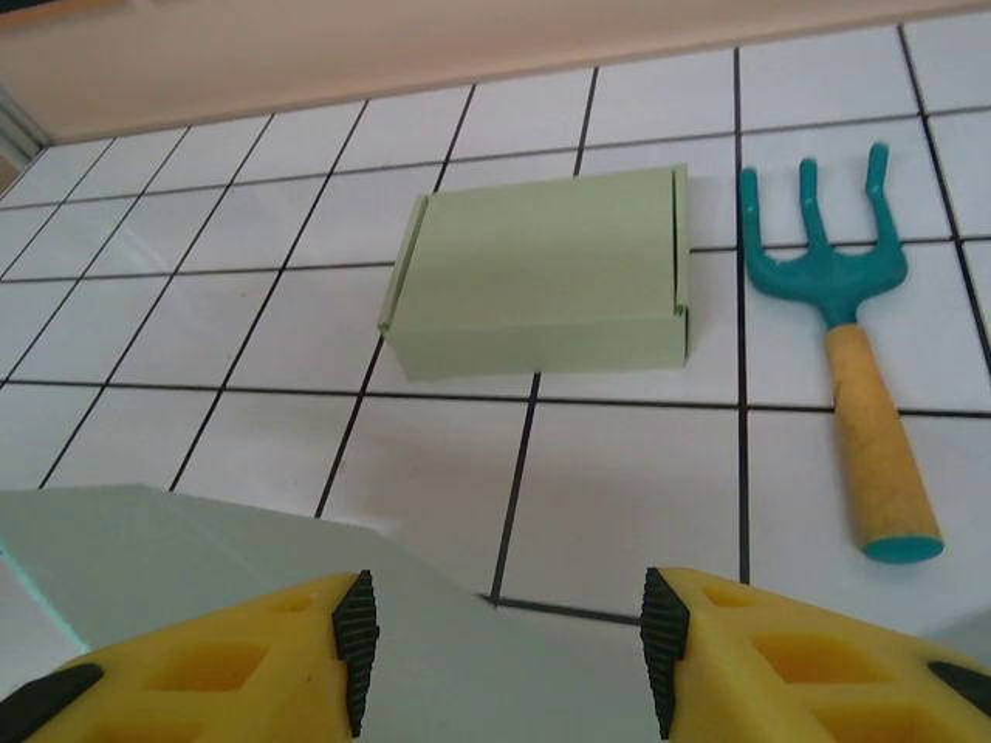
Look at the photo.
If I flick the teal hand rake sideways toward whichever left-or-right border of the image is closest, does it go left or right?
right
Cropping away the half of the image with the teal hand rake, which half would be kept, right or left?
left
